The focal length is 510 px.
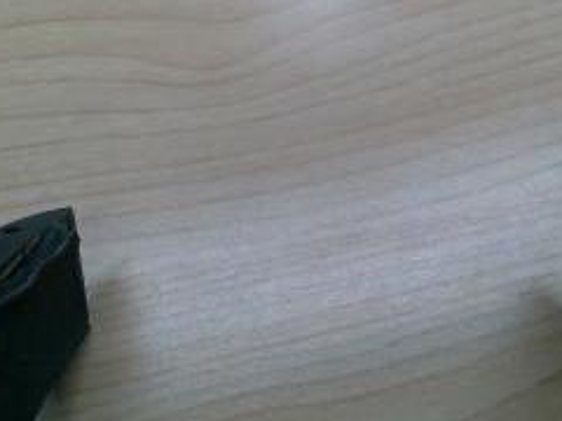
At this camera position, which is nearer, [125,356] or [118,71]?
[125,356]

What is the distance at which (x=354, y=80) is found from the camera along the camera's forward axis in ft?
0.523

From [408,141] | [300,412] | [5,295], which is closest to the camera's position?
[5,295]

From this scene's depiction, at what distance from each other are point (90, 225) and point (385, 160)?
8.4 cm

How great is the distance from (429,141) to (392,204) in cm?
2.5

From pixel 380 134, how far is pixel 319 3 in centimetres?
5.6

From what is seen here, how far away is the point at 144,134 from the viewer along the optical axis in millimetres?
151

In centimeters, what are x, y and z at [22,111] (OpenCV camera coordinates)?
(-7.9, -3.0, 15.5)

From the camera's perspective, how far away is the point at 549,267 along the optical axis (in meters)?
0.132

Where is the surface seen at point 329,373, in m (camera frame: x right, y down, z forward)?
(0.011, 0.039, 0.120)

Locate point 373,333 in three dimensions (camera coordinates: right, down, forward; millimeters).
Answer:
(23, 30, 124)

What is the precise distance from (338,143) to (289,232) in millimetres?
32

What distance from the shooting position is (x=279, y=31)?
0.169 metres

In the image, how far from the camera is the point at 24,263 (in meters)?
0.077

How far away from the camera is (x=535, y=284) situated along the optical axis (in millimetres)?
130

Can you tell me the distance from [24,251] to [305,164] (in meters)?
0.085

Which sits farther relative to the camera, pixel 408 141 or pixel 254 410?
pixel 408 141

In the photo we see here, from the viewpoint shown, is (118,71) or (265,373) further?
(118,71)

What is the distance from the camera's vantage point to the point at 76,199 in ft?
0.462

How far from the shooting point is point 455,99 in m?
0.156

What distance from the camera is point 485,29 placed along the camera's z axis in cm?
16.9

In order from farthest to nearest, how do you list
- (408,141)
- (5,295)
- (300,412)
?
(408,141), (300,412), (5,295)

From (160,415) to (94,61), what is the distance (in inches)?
4.37
